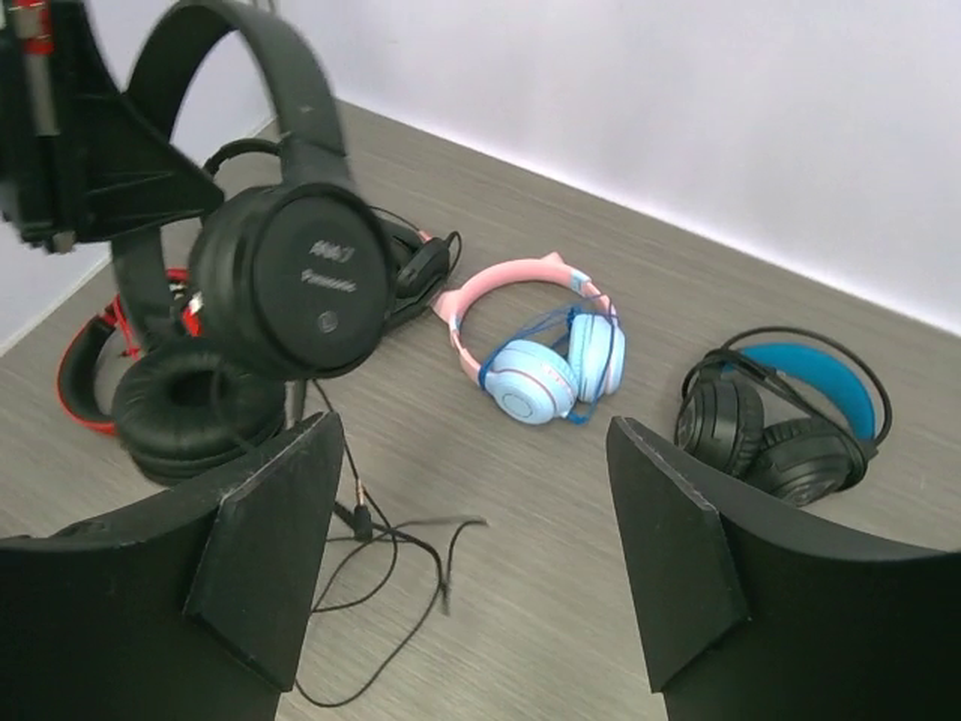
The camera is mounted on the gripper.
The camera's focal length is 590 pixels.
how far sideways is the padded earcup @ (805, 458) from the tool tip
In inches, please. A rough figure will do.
right: 11 in
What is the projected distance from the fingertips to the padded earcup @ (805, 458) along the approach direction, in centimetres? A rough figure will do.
about 17 cm
